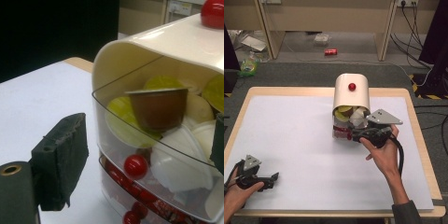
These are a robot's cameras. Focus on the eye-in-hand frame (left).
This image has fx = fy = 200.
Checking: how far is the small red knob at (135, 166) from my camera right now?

Approx. 13.4 cm.

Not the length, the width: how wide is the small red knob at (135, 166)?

Approx. 1.6 cm.

